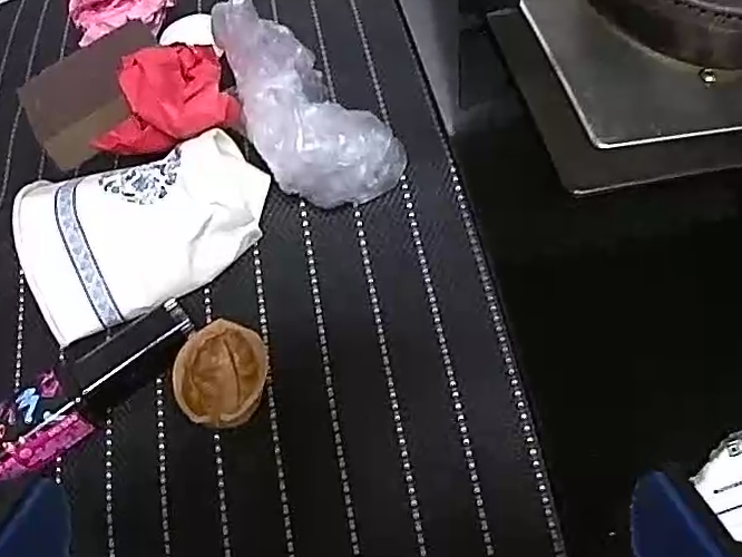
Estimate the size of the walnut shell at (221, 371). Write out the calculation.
Real size: about 3.6 cm
Endpoints: (203, 425), (239, 323)
Apparent size = sqrt((239 - 203)^2 + (425 - 323)^2) = 108 px
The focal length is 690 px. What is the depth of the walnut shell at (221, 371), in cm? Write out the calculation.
Depth = focal length * real size / apparent size = 690 * 3.6 / 108 = 23.0 cm
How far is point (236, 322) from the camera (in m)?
0.246
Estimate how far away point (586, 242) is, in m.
0.240
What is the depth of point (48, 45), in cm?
35.2
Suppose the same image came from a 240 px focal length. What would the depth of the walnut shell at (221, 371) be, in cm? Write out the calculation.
Depth = focal length * real size / apparent size = 240 * 3.6 / 108 = 8.0 cm
